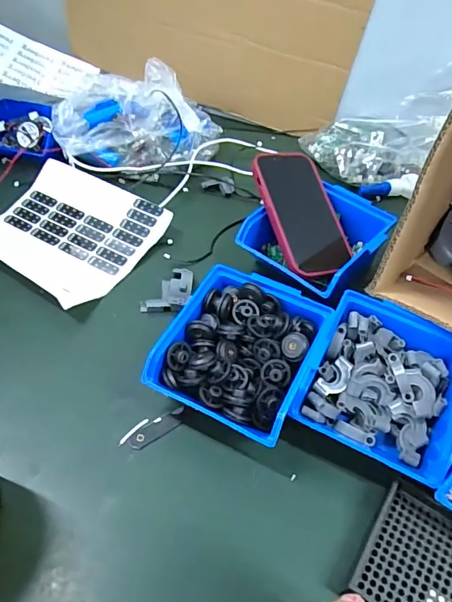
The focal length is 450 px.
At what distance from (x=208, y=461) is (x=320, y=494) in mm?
91

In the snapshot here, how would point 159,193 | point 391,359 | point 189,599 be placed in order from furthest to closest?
point 159,193 → point 391,359 → point 189,599

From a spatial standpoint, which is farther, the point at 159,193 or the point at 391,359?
the point at 159,193

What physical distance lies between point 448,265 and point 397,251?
0.436ft

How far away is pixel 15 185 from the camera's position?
60.0 centimetres

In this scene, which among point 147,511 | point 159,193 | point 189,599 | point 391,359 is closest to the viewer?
point 189,599

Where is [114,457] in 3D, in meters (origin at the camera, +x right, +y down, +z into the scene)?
(-0.090, 0.126, 0.365)

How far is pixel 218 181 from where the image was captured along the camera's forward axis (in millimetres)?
606

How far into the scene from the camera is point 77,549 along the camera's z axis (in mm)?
323

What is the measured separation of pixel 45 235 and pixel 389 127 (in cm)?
49.9

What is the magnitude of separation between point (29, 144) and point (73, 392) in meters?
0.369

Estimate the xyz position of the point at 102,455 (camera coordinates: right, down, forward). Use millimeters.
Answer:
(-100, 125, 365)

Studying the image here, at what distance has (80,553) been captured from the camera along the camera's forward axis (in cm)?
32.1

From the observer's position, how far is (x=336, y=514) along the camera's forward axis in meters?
0.342

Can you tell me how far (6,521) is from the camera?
1.087ft

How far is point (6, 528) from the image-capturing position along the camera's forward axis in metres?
0.329

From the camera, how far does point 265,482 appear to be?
355 mm

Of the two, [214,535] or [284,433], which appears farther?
[284,433]

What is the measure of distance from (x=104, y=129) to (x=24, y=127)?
114mm

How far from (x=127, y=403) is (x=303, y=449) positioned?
0.159 metres

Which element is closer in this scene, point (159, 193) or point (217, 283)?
point (217, 283)

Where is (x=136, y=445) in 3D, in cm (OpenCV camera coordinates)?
(-7.4, 11.9, 37.2)

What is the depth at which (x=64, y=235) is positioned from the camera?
1.759ft
